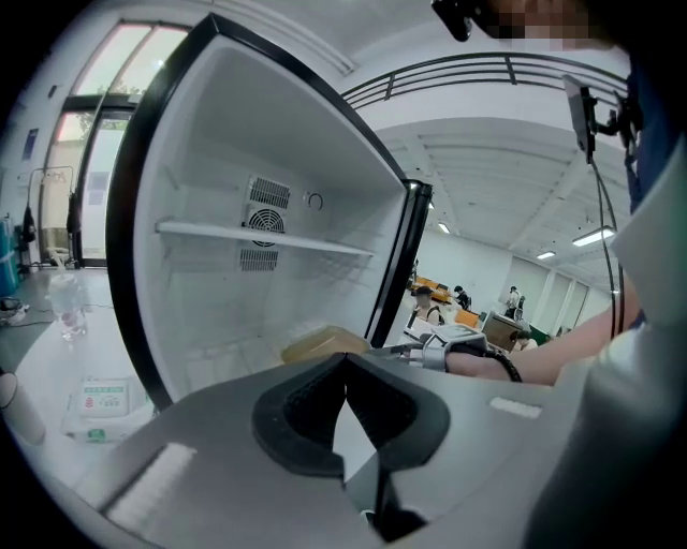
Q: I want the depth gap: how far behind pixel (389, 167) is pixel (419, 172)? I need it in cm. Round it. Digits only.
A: 215
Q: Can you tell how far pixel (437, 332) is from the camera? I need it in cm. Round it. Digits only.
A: 22
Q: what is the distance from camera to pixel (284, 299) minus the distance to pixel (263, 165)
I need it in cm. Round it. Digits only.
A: 15
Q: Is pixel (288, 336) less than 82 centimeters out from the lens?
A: yes
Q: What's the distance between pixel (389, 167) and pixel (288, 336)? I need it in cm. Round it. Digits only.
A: 44
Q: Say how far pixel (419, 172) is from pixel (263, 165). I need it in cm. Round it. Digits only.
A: 301
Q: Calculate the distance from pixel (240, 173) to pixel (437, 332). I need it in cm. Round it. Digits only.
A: 44
